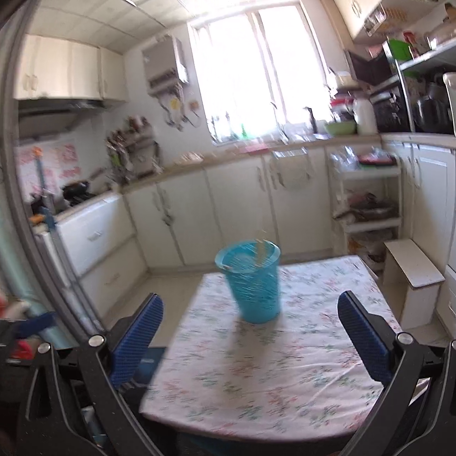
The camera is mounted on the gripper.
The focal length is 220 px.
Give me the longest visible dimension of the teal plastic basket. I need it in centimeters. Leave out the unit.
18.8

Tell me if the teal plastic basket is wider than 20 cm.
Nope

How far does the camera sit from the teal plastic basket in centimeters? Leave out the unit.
41.0

